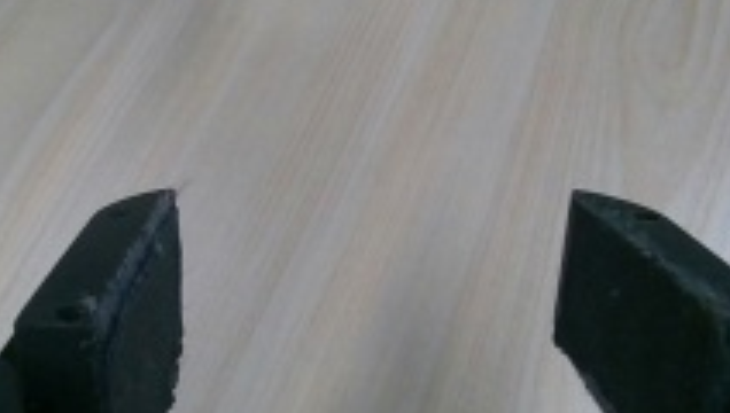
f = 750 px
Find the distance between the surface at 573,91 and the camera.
The depth is 0.212m.
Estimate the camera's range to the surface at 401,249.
Approximately 0.186m.
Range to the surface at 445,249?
I'd say 0.187m.
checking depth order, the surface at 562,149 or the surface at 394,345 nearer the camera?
Going with the surface at 394,345.
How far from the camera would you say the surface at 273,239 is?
0.187m, roughly.
